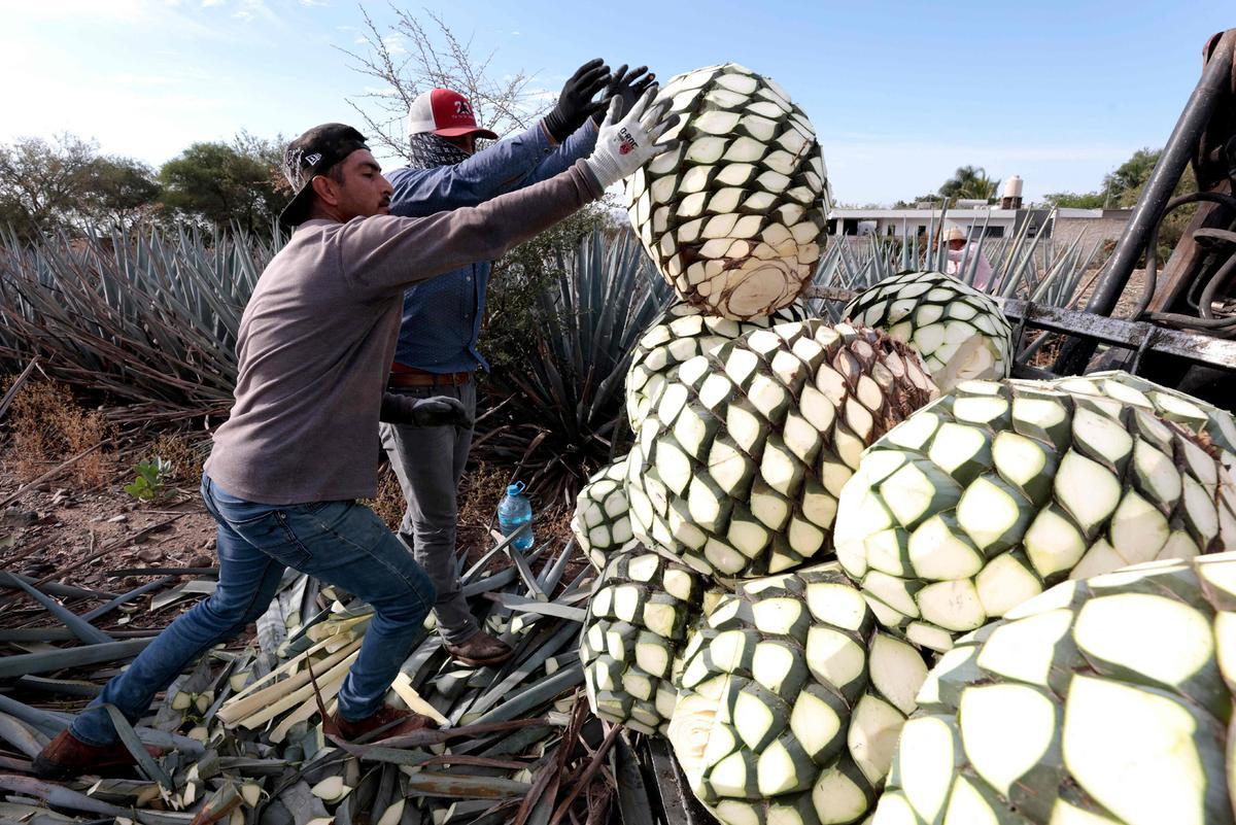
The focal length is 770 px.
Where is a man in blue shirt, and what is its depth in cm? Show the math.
Location: (461, 306)
Edge pixels: (446, 647), (585, 64)
Span in the image = √((585 − 446)² + (647 − 64)²) = 599 px
Actual span ≈ 178.2 cm
Distance = focal length × actual span ÷ span in the image = 770 × 178.2 ÷ 599 = 229.1 cm
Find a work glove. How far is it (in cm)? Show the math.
Location: (630, 138)
Edge pixels: (595, 177), (665, 100)
Span in the image = √((665 − 595)² + (177 − 100)²) = 104 px
Actual span ≈ 20.3 cm
Distance = focal length × actual span ÷ span in the image = 770 × 20.3 ÷ 104 = 150.3 cm
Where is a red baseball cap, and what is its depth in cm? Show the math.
Location: (444, 115)
Edge pixels: (409, 106), (496, 136)
Span in the image = √((496 − 409)² + (136 − 106)²) = 92 px
Actual span ≈ 28.7 cm
Distance = focal length × actual span ÷ span in the image = 770 × 28.7 ÷ 92 = 240.2 cm
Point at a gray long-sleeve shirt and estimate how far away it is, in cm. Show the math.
Location: (350, 339)
Edge pixels: (216, 483), (576, 165)
Span in the image = √((576 − 216)² + (483 − 165)²) = 480 px
Actual span ≈ 111.2 cm
Distance = focal length × actual span ÷ span in the image = 770 × 111.2 ÷ 480 = 178.4 cm
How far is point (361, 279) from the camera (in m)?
1.717
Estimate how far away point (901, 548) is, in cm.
89.8
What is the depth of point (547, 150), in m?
2.127
